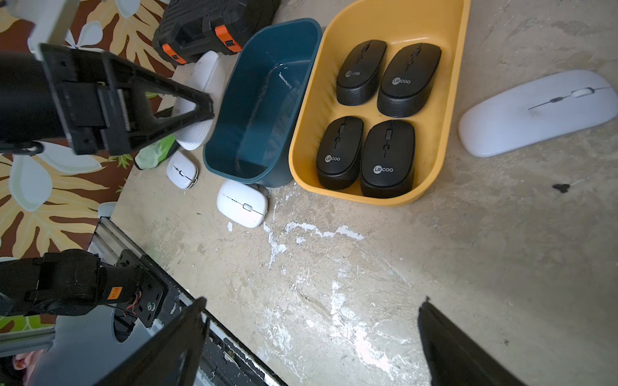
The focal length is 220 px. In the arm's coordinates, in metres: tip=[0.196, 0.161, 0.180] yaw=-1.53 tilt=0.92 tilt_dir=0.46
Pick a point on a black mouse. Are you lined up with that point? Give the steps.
Black mouse: pixel (406, 85)
Going straight down, the gripper lands at: (382, 293)
Gap right in the picture ~ 0.058 m
Gap up in the picture ~ 0.211 m
Picture right, in the arm's axes = (cos(yaw), sin(yaw)) = (cos(-1.53), sin(-1.53)) = (0.041, -0.999)
Picture up, in the arm's axes = (-sin(yaw), cos(yaw)) = (0.999, 0.041)
Move = gap right * picture right + gap up * picture up = 0.058 * (0.041, -0.999) + 0.211 * (0.999, 0.041) = (0.213, -0.049) m
New position = tip + move = (0.196, 0.161) + (0.213, -0.049) = (0.409, 0.112) m
Length of the move = sqrt(0.213**2 + (-0.049)**2) = 0.219 m
Lined up (within 0.02 m)? 0.219 >= 0.02, so no
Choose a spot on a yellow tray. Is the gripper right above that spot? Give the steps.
Yellow tray: pixel (404, 23)
Going straight down, the gripper lands at: (382, 293)
Gap right in the picture ~ 0.068 m
Gap up in the picture ~ 0.306 m
Picture right, in the arm's axes = (cos(yaw), sin(yaw)) = (cos(-1.53), sin(-1.53)) = (0.041, -0.999)
Picture up, in the arm's axes = (-sin(yaw), cos(yaw)) = (0.999, 0.041)
Move = gap right * picture right + gap up * picture up = 0.068 * (0.041, -0.999) + 0.306 * (0.999, 0.041) = (0.308, -0.055) m
New position = tip + move = (0.196, 0.161) + (0.308, -0.055) = (0.504, 0.106) m
Length of the move = sqrt(0.308**2 + (-0.055)**2) = 0.313 m
Lined up (within 0.02 m)? 0.313 >= 0.02, so no
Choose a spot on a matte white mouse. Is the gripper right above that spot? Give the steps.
Matte white mouse: pixel (490, 125)
Going straight down, the gripper lands at: (382, 293)
Gap right in the picture ~ 0.124 m
Gap up in the picture ~ 0.148 m
Picture right, in the arm's axes = (cos(yaw), sin(yaw)) = (cos(-1.53), sin(-1.53)) = (0.041, -0.999)
Picture up, in the arm's axes = (-sin(yaw), cos(yaw)) = (0.999, 0.041)
Move = gap right * picture right + gap up * picture up = 0.124 * (0.041, -0.999) + 0.148 * (0.999, 0.041) = (0.153, -0.118) m
New position = tip + move = (0.196, 0.161) + (0.153, -0.118) = (0.349, 0.043) m
Length of the move = sqrt(0.153**2 + (-0.118)**2) = 0.193 m
Lined up (within 0.02 m)? 0.193 >= 0.02, so no
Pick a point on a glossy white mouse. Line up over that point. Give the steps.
Glossy white mouse: pixel (181, 170)
Going straight down, the gripper lands at: (382, 293)
Gap right in the picture ~ -0.374 m
Gap up in the picture ~ 0.204 m
Picture right, in the arm's axes = (cos(yaw), sin(yaw)) = (cos(-1.53), sin(-1.53)) = (0.041, -0.999)
Picture up, in the arm's axes = (-sin(yaw), cos(yaw)) = (0.999, 0.041)
Move = gap right * picture right + gap up * picture up = -0.374 * (0.041, -0.999) + 0.204 * (0.999, 0.041) = (0.188, 0.382) m
New position = tip + move = (0.196, 0.161) + (0.188, 0.382) = (0.384, 0.543) m
Length of the move = sqrt(0.188**2 + 0.382**2) = 0.426 m
Lined up before the move (within 0.02 m)? 0.426 >= 0.02, so no
